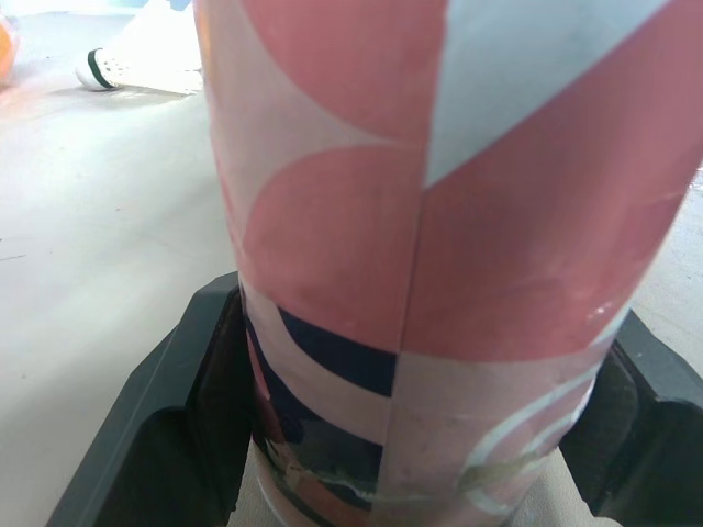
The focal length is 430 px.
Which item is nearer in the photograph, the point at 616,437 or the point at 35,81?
the point at 616,437

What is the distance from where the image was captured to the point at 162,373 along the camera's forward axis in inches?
2.37

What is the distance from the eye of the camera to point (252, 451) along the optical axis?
3.26 inches

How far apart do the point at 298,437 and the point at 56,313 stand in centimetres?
8.9

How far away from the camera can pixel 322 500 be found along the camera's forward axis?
65 mm

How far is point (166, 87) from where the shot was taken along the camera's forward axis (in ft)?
0.916

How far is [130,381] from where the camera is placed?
0.197 ft

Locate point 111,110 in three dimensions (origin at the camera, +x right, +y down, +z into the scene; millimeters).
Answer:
(-143, -90, 255)

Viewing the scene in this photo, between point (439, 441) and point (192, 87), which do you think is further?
point (192, 87)

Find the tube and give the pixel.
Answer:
(439, 220)

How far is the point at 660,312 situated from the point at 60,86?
36.2cm

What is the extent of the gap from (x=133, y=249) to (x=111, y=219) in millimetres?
24

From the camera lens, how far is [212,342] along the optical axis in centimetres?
6.4

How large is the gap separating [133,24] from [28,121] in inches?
3.78

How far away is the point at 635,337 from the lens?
6.5 cm

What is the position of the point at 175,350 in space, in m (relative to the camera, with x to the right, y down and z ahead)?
(-0.026, 0.013, 0.063)

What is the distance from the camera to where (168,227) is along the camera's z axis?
5.87 inches

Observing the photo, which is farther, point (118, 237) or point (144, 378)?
point (118, 237)
